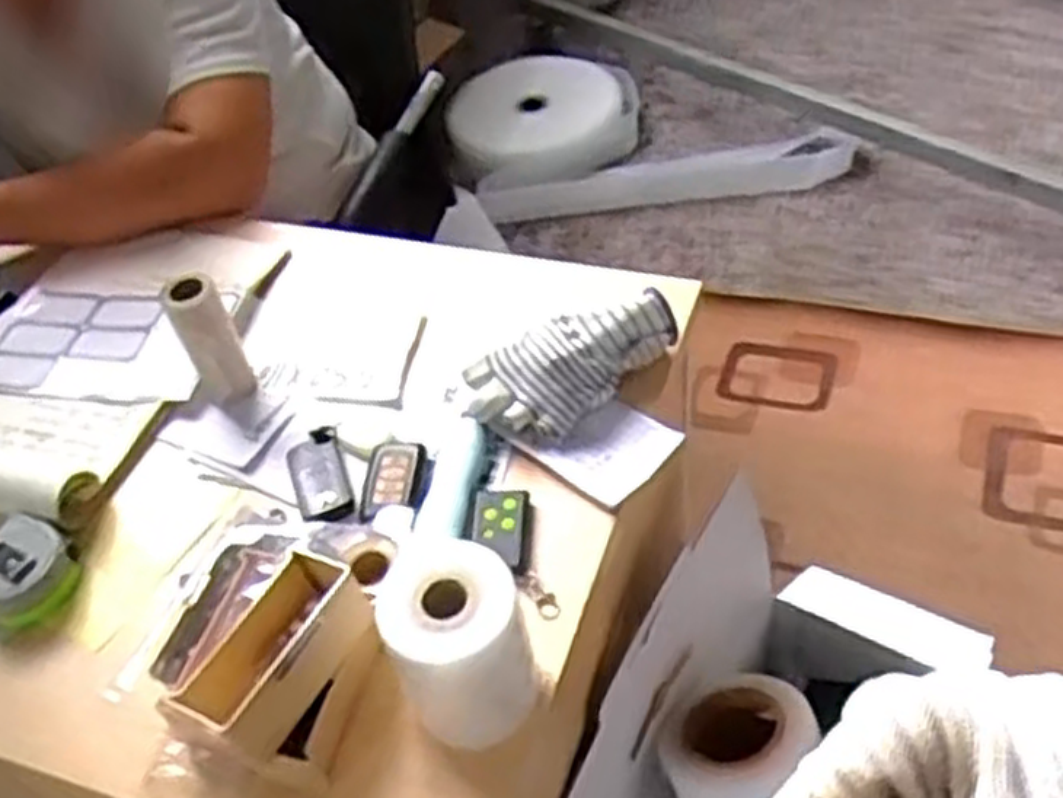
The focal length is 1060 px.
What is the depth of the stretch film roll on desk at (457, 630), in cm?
58.1
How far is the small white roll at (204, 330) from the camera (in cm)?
78.0
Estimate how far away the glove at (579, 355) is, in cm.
75.3
